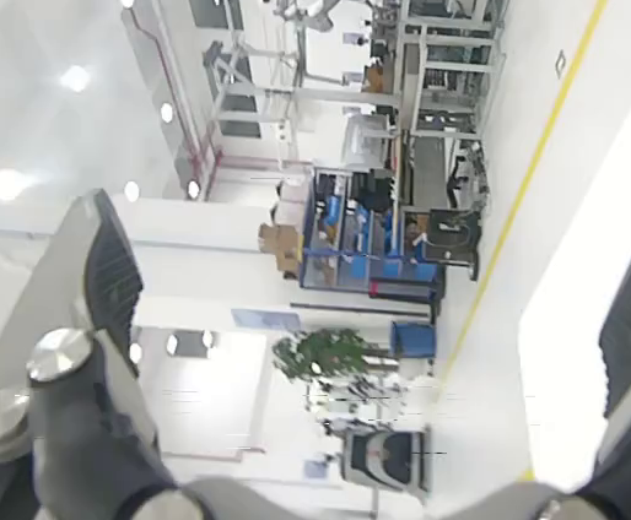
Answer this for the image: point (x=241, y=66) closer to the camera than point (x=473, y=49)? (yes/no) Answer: no
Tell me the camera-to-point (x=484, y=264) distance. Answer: About 404 cm from the camera.
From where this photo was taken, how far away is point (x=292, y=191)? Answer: Roughly 581 cm from the viewpoint.
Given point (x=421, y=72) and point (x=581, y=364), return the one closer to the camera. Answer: I'd say point (x=581, y=364).
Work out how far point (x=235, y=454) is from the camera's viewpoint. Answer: I'd say 752 cm.
